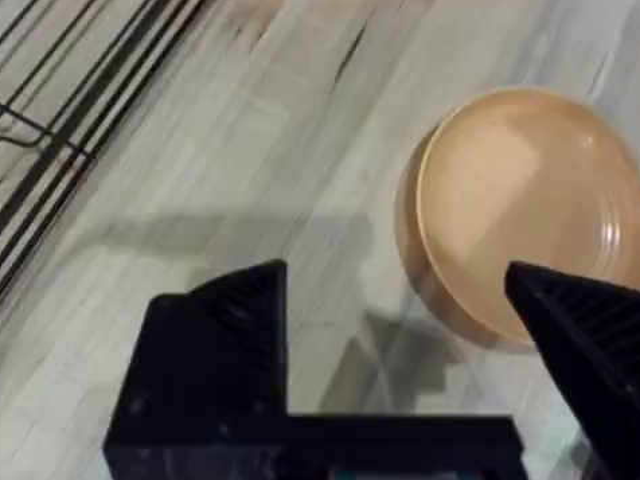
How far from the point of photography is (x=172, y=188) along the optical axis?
1.009 feet

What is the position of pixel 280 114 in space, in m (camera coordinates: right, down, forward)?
(-0.027, -0.085, 0.334)

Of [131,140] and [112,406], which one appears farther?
[131,140]

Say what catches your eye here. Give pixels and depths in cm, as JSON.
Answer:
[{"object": "plate", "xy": [529, 199], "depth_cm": 36.2}]

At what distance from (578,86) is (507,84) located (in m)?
0.06

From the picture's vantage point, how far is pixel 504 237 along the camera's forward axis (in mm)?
352

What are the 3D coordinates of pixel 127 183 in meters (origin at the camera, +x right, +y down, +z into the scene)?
(-0.122, -0.036, 0.302)

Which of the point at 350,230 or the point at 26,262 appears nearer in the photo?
the point at 26,262

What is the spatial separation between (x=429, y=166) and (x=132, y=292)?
0.687 feet

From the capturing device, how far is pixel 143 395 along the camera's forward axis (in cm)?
12.1

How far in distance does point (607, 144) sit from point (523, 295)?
250 millimetres

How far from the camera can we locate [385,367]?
1.037 ft

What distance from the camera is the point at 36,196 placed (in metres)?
0.29

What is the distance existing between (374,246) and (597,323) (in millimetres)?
180

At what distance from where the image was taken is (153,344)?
138mm

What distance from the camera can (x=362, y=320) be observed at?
0.32 meters

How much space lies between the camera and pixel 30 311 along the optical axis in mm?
275

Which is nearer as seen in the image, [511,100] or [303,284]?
[303,284]
